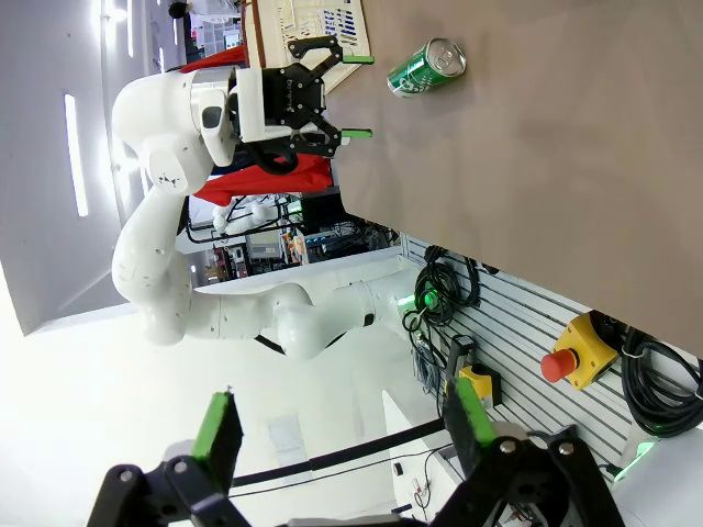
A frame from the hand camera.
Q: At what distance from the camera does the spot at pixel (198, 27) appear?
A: About 6933 mm.
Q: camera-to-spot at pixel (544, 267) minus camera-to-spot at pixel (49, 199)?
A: About -1968 mm.
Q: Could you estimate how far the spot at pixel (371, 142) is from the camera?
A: About 776 mm.
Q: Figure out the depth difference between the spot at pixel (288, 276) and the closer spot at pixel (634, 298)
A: About 1861 mm.
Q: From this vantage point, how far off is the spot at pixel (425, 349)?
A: About 1026 mm.
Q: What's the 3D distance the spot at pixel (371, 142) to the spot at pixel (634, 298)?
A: About 615 mm.
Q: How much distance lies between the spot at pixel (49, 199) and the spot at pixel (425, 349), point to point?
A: About 2910 mm.
